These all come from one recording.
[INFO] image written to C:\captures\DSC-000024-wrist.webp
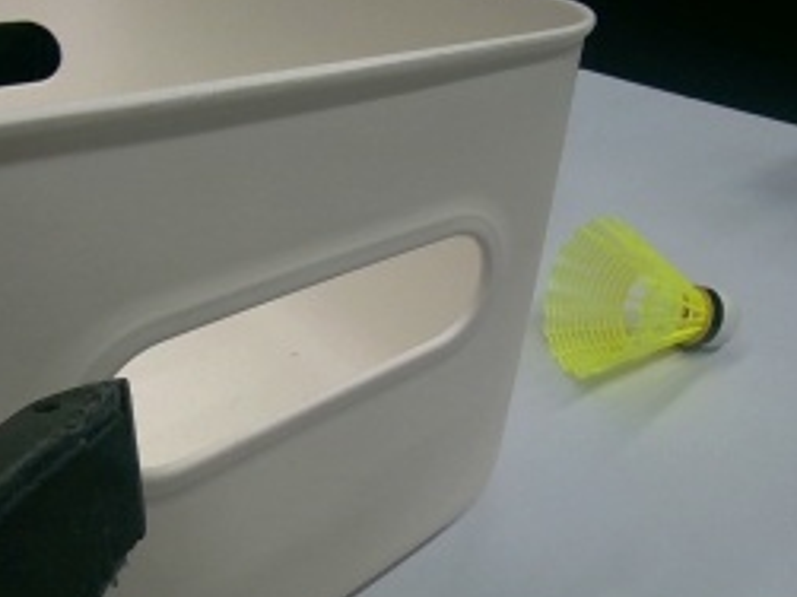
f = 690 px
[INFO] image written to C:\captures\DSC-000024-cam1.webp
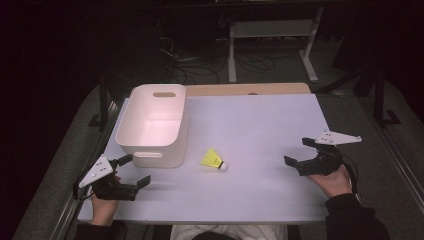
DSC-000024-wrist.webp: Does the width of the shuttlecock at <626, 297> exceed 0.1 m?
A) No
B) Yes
A
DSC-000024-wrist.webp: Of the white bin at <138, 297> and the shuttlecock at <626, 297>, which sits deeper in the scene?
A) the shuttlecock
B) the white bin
A
